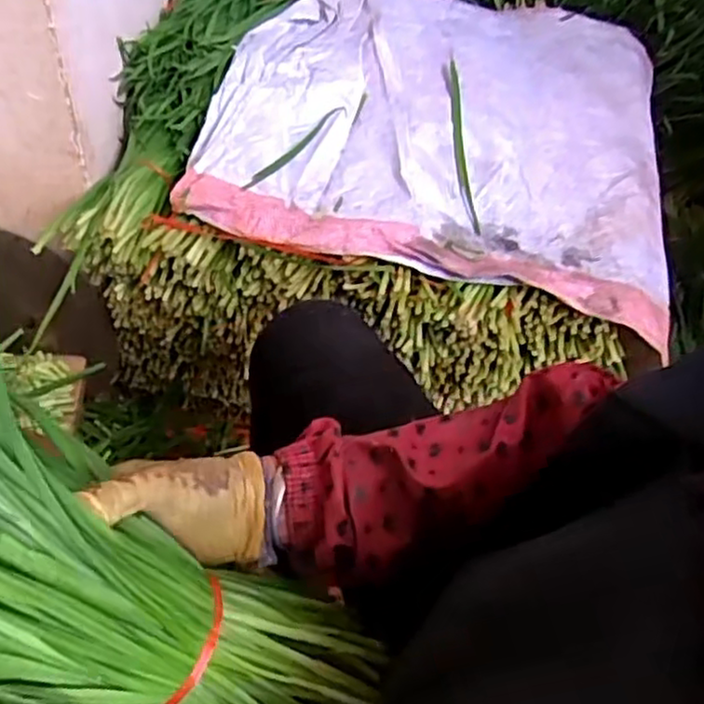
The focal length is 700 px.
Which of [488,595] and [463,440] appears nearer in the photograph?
[488,595]

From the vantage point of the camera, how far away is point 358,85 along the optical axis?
2.765 ft

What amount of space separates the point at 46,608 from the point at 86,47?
24.03 inches

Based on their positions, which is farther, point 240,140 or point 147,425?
point 147,425

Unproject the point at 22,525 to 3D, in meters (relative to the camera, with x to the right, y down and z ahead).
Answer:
(-0.150, 0.079, 0.306)

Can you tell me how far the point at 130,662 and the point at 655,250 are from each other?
72.7 cm

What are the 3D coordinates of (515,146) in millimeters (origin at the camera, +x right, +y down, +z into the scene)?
(189, -239, 839)

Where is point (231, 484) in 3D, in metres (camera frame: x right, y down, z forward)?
(-0.069, 0.076, 0.392)

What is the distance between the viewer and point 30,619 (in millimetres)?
307

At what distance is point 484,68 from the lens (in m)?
0.916

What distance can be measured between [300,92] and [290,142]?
69 millimetres

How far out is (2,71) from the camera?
27.04 inches

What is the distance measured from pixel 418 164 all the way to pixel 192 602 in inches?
23.09

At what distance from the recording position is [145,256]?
2.424 ft

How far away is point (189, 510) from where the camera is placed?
379 mm

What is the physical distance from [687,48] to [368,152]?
2.033 feet

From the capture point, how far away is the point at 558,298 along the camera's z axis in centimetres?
75.0

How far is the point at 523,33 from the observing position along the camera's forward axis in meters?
1.010

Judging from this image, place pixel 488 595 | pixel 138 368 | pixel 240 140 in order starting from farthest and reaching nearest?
pixel 138 368, pixel 240 140, pixel 488 595

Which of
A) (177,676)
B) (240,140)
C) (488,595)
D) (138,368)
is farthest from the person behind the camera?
(138,368)

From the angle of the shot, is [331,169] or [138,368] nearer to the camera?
[331,169]

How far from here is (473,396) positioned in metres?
0.830

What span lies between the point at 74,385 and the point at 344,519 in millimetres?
426
